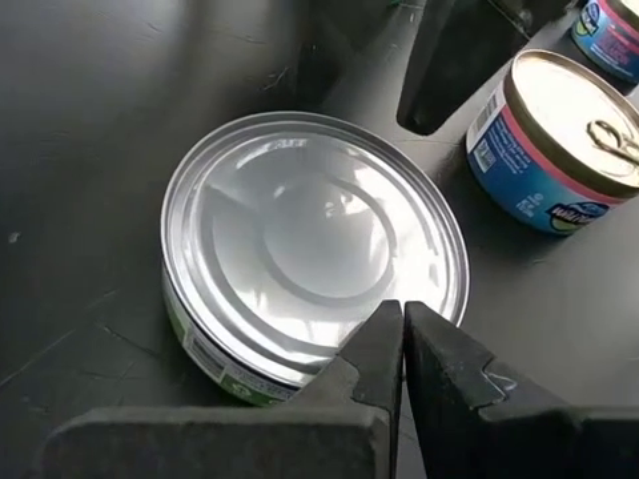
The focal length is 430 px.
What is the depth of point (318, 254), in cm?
10.9
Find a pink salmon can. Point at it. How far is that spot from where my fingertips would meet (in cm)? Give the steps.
Where the fingertips would meet: at (402, 319), depth ≈ 11.0 cm
Pink salmon can: at (566, 140), depth ≈ 17.9 cm
Forward = object depth − fingertip depth = 17.9 − 11.0 = 6.9 cm
Right of the fingertips ≈ 7.5 cm
Down from the fingertips ≈ -6.2 cm
Straight-line distance = √(forward² + right² + down²) = √(6.9² + 7.5² + (-6.2)²) = 11.9 cm
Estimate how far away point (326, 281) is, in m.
0.107
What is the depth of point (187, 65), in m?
0.172
